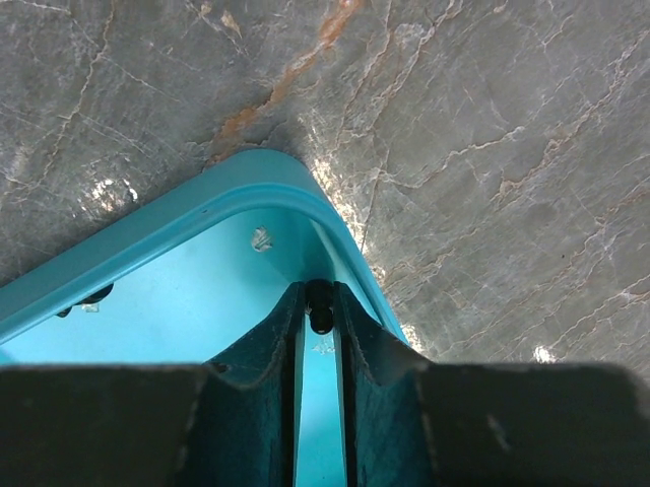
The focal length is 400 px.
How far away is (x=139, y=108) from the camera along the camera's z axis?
12.6cm

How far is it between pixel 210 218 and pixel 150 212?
0.034 metres

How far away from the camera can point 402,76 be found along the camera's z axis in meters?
0.136

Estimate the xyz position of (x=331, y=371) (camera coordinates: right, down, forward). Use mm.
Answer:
(4, 56, 175)

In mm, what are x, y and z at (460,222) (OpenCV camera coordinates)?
(56, -9, 160)

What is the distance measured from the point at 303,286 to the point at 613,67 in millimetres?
142

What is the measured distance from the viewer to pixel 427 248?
0.162m

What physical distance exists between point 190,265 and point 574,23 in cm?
16.2

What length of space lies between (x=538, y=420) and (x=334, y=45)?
0.126 meters

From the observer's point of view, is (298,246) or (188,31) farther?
(298,246)

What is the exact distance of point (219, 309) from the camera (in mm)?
154

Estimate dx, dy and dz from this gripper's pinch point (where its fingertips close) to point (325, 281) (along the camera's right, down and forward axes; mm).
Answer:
(3, -4, 6)

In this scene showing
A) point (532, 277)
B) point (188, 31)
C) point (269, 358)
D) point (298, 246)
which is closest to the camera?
point (269, 358)

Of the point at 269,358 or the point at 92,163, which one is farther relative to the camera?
the point at 92,163

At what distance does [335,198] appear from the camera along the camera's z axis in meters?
0.148

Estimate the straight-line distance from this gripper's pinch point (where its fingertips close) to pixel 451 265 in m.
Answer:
0.060

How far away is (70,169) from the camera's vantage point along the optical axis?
12.9cm

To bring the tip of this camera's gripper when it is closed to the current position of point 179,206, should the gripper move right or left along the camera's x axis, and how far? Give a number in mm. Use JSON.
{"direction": "left", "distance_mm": 37}

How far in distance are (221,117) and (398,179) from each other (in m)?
0.067

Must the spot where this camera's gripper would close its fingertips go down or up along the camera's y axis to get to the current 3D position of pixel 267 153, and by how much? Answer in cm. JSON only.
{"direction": "up", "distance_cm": 4.8}

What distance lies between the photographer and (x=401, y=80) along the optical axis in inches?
5.36

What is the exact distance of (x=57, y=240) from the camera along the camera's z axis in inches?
5.36

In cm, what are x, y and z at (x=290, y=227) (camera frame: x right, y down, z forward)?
(-1.2, -0.6, 14.6)

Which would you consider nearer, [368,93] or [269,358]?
[269,358]

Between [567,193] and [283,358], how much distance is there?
144 mm

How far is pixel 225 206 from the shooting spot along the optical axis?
9.7 cm

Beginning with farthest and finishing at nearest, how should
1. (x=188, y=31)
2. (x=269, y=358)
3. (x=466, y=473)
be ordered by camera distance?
(x=188, y=31)
(x=269, y=358)
(x=466, y=473)
